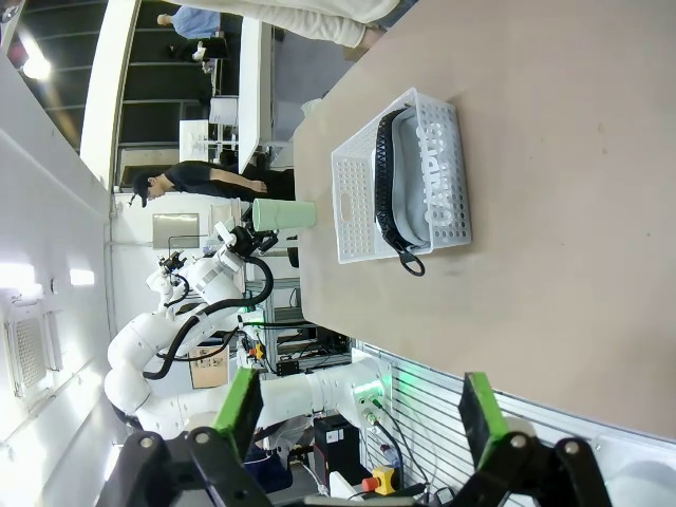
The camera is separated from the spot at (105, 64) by 357.2 cm.
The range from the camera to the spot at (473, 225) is 50.8 cm.
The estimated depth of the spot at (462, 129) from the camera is 49.9 cm.
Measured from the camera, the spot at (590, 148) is 30.9 cm away.
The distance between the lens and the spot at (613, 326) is 31.4 cm.
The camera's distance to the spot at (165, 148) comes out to 409.1 cm.
